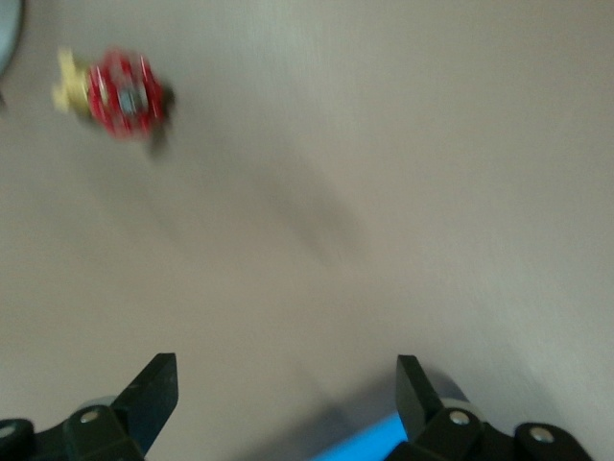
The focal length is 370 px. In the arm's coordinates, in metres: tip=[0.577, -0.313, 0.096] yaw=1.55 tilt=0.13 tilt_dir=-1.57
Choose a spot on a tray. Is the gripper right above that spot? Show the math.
Tray: at (374, 446)
Going straight down, the gripper lands at: (314, 309)
Gap right in the picture ≈ 0.042 m
Gap up in the picture ≈ -0.078 m
Picture right, in the arm's axes = (cos(yaw), sin(yaw)) = (cos(1.55), sin(1.55)) = (0.021, 1.000)
Picture up, in the arm's axes = (-sin(yaw), cos(yaw)) = (-1.000, 0.021)
Move = gap right × picture right + gap up × picture up = 0.042 × (0.021, 1.000) + (-0.078) × (-1.000, 0.021) = (0.079, 0.040) m
Target = tip + move = (0.577, -0.313) + (0.079, 0.040) = (0.656, -0.273) m
Distance to move = √(0.079² + 0.040²) = 0.089 m
Lined up (within 0.02 m)? 0.089 ≥ 0.02, so no
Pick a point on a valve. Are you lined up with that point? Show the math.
Valve: at (120, 83)
Going straight down, the gripper lands at: (314, 309)
Gap right in the picture ≈ -0.112 m
Gap up in the picture ≈ 0.151 m
Picture right, in the arm's axes = (cos(yaw), sin(yaw)) = (cos(1.55), sin(1.55)) = (0.021, 1.000)
Picture up, in the arm's axes = (-sin(yaw), cos(yaw)) = (-1.000, 0.021)
Move = gap right × picture right + gap up × picture up = -0.112 × (0.021, 1.000) + 0.151 × (-1.000, 0.021) = (-0.153, -0.109) m
Target = tip + move = (0.577, -0.313) + (-0.153, -0.109) = (0.424, -0.422) m
Distance to move = √((-0.153)² + (-0.109)²) = 0.188 m
Lined up (within 0.02 m)? 0.188 ≥ 0.02, so no
